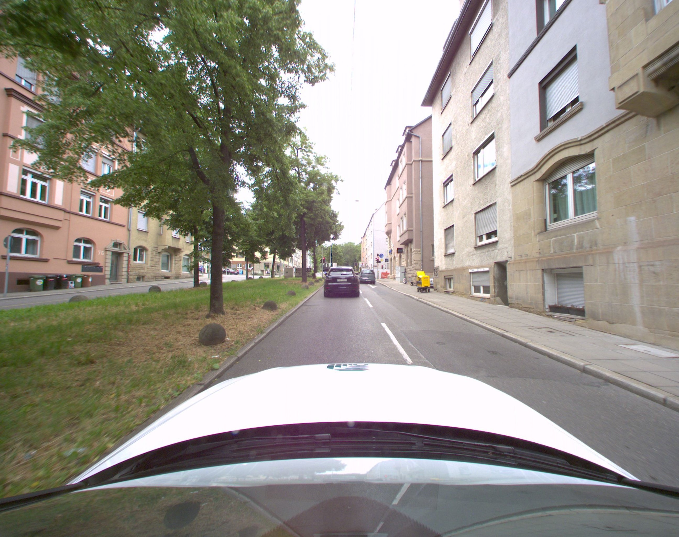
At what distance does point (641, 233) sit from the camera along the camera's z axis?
5.59m

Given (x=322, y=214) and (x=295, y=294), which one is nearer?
(x=295, y=294)

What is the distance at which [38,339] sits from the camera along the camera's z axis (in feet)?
13.7

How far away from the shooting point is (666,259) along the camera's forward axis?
508cm

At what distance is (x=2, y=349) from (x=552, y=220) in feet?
43.0

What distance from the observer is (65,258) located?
1680 cm

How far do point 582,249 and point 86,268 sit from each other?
89.9ft

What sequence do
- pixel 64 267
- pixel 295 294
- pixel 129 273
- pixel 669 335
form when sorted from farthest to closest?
pixel 129 273, pixel 64 267, pixel 295 294, pixel 669 335

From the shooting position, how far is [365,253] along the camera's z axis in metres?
79.7

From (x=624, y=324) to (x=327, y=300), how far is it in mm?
9748

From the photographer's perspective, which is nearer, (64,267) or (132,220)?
(64,267)

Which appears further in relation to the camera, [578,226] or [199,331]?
[578,226]

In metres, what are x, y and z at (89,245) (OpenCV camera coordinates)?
(-18.66, -1.53, 18.65)

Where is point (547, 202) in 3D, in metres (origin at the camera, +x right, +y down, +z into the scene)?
(6.78, -2.13, 8.49)

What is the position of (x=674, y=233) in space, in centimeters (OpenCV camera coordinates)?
(653, -65, 502)

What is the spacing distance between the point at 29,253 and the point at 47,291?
2734 mm

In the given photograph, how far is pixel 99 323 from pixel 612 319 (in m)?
11.7

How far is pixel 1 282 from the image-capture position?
13.6 m

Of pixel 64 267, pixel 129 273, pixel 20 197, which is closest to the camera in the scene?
pixel 20 197

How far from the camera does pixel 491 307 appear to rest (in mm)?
9711

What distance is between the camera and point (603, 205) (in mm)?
6389

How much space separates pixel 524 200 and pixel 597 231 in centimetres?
303

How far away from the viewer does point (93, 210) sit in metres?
18.7
